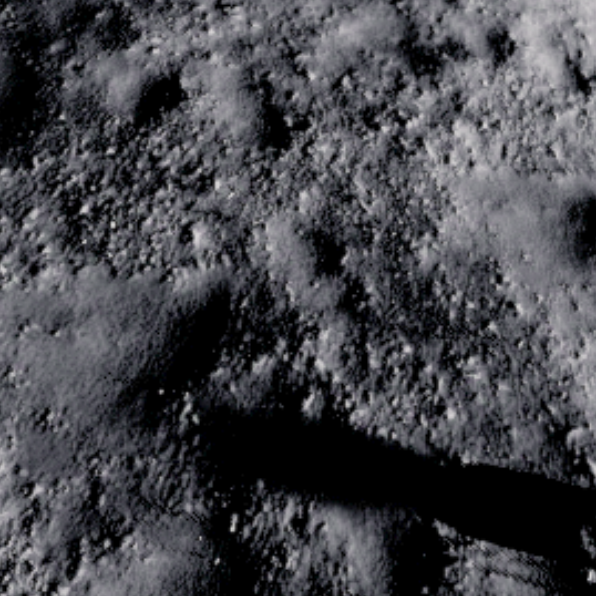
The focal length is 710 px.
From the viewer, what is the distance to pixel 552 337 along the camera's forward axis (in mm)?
5810

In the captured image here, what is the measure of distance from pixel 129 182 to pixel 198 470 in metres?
2.32

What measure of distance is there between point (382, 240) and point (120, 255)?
2.15 m

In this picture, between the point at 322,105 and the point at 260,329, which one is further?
the point at 322,105

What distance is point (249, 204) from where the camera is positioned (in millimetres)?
5656

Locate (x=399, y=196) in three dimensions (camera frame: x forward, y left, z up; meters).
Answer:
(6.25, -0.86, 0.91)

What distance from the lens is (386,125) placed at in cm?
670

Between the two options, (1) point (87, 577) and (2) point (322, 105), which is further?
(2) point (322, 105)

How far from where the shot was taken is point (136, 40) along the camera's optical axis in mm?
6269

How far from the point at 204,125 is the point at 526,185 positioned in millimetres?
3155

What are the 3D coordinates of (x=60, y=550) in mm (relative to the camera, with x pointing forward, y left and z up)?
(3858, 1313, -1373)

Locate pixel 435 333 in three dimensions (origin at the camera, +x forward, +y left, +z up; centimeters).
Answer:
(551, -101, -25)

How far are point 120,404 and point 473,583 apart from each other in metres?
2.41

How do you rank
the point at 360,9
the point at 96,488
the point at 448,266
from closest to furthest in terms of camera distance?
the point at 96,488, the point at 448,266, the point at 360,9

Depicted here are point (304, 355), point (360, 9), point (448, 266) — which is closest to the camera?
point (304, 355)

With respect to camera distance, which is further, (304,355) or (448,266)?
(448,266)

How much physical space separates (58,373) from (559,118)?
5993mm

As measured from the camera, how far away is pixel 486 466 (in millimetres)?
4982

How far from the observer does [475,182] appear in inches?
264

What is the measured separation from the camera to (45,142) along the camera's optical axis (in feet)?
17.6

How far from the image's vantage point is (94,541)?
12.9ft

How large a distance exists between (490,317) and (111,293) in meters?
2.94

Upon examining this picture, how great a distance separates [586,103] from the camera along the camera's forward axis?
816 centimetres
